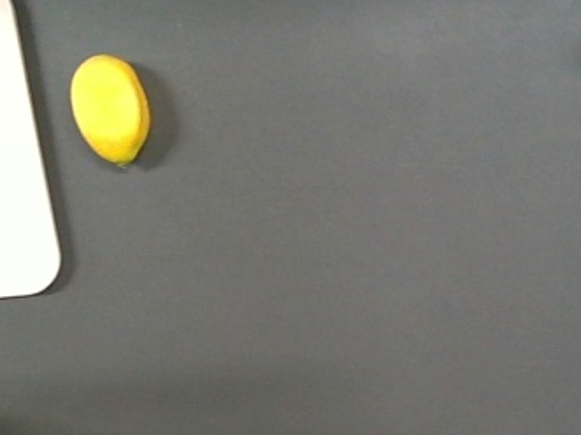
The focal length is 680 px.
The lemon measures 5.7 centimetres across.
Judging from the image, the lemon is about 8.3 centimetres long.
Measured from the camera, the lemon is 52.8 centimetres away.
